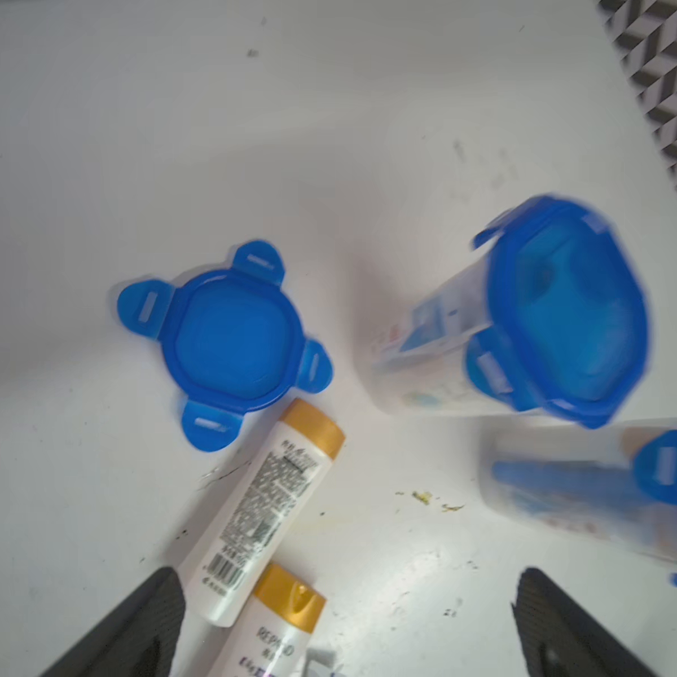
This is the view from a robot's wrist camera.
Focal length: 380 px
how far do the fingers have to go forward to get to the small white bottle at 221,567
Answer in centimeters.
7.4

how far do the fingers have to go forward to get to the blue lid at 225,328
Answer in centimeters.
16.2

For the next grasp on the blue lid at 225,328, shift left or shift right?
left

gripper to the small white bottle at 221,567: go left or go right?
left

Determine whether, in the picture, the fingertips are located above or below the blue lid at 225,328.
below

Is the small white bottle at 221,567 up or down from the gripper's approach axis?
down

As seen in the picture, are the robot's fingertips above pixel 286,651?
yes

